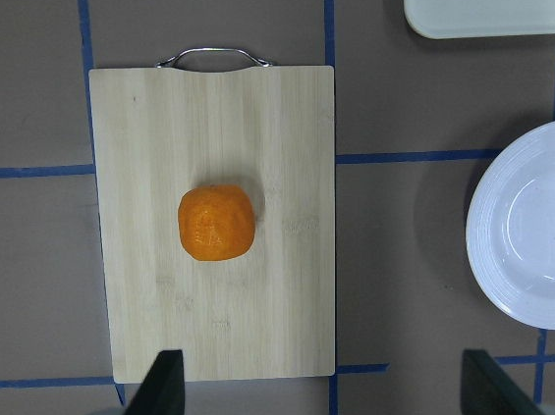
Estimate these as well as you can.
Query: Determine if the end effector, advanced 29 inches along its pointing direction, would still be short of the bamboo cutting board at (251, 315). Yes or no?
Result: No
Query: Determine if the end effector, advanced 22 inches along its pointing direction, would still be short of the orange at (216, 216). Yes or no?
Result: No
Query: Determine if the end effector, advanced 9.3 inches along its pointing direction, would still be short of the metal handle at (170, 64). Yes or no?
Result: Yes
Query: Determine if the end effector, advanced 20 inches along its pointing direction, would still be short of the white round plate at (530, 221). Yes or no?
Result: No
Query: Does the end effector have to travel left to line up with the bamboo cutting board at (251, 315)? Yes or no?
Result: Yes
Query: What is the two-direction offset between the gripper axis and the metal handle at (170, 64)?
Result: Left by 5.0 inches / up by 6.2 inches
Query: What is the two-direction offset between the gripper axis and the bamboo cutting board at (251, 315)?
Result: Left by 1.9 inches / down by 4.1 inches
